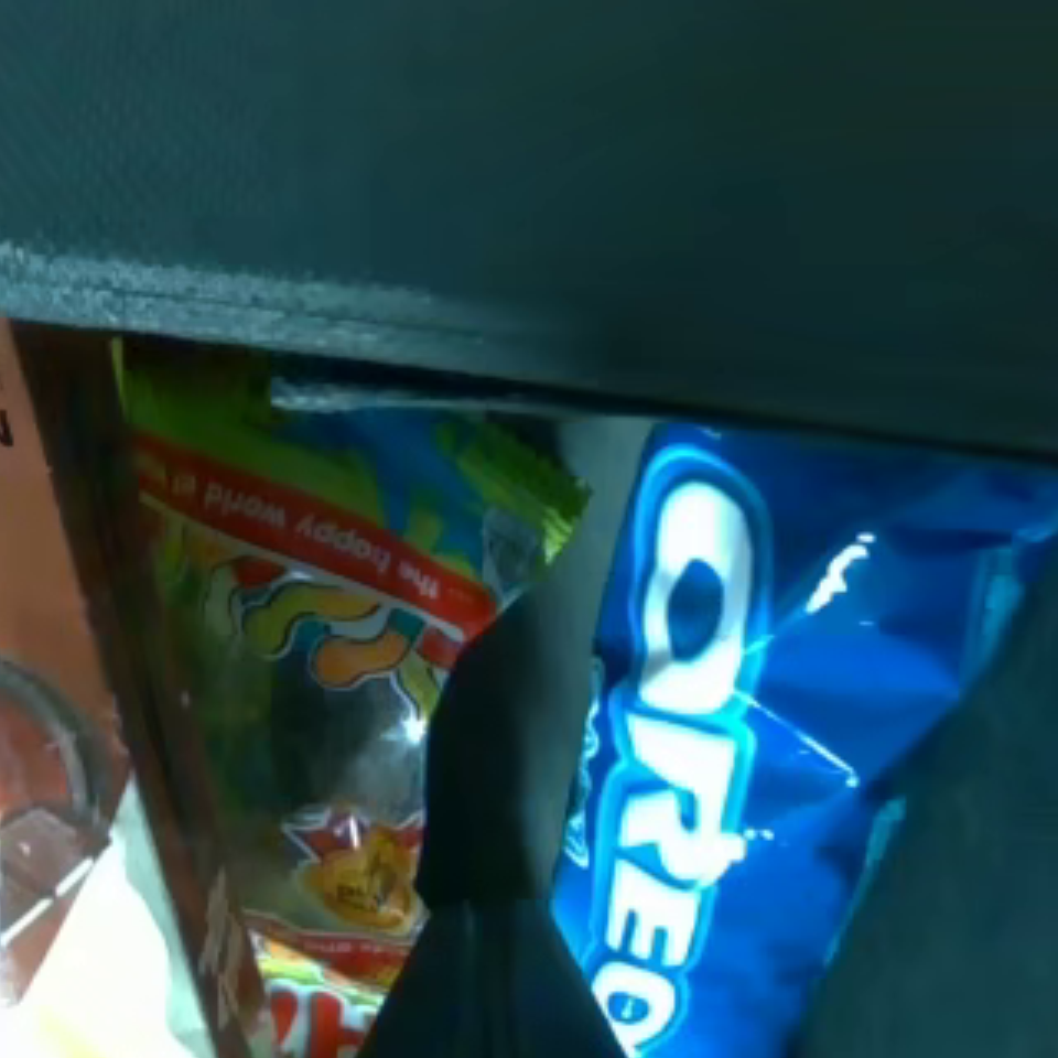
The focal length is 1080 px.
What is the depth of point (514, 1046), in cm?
6.8
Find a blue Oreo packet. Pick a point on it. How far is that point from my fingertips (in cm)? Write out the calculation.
Where the fingertips would meet: at (471, 984), depth ~ 9.5 cm
Blue Oreo packet: at (824, 563), depth ~ 11.5 cm
Ahead = object depth - fingertip depth = 11.5 - 9.5 = 2.0 cm
Right of the fingertips ~ 3.8 cm
Down from the fingertips ~ -3.8 cm
Distance = sqrt(ahead**2 + right**2 + down**2) = sqrt(2.0**2 + 3.8**2 + (-3.8)**2) = 5.7 cm
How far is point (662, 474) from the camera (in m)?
0.131
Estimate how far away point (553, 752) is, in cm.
18.1
